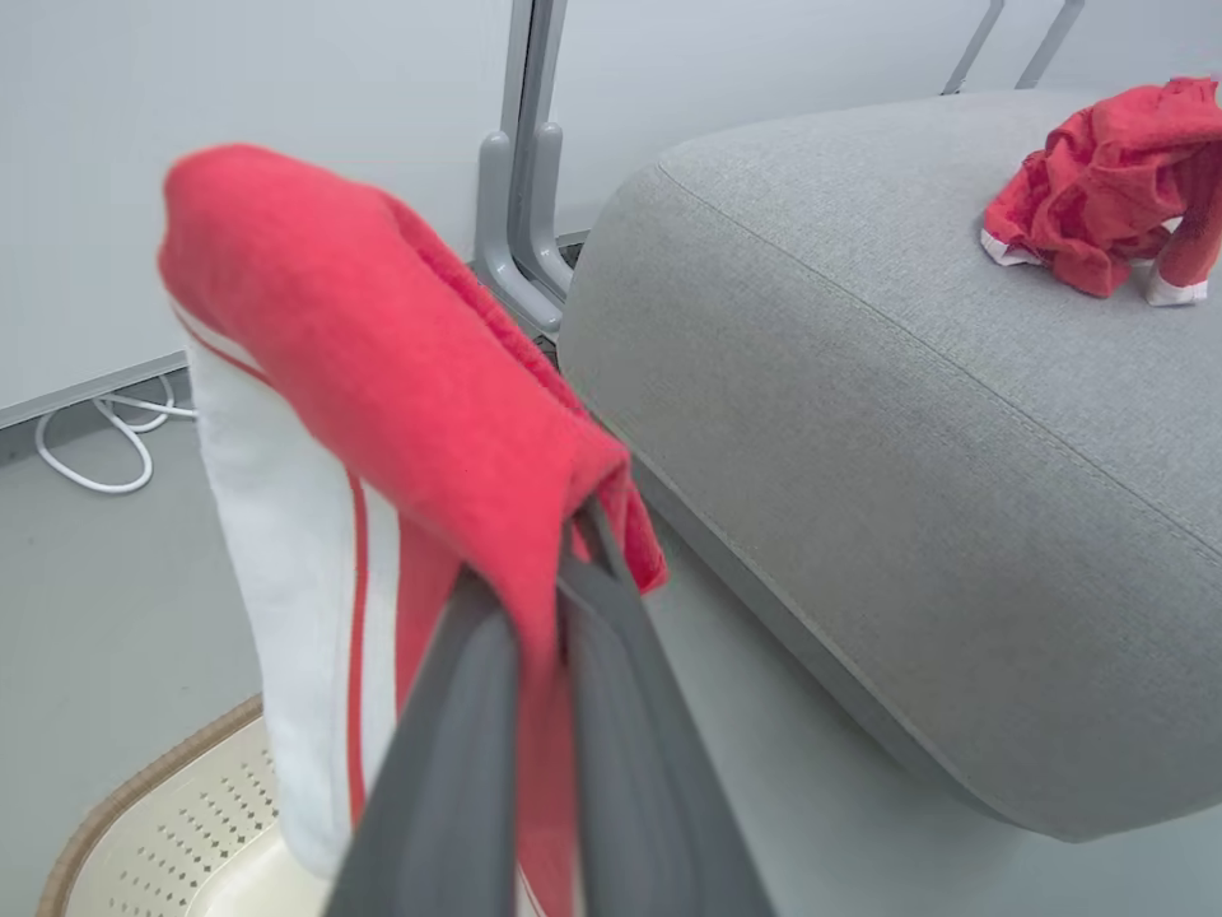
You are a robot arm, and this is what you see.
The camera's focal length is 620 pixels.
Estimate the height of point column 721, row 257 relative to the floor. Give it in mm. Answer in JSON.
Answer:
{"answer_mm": 309}
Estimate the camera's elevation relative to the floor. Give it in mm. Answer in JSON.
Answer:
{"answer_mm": 526}
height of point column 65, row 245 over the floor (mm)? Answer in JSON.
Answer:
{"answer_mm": 217}
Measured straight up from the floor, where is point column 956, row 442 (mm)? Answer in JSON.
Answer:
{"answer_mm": 305}
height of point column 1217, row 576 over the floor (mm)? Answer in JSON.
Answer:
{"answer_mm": 322}
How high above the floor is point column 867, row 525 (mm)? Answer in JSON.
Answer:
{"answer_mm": 230}
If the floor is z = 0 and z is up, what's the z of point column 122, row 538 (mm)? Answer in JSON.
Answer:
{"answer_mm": 0}
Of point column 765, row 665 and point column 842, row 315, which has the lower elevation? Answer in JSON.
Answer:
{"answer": "point column 765, row 665"}
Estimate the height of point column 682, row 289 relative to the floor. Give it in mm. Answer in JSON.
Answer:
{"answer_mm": 278}
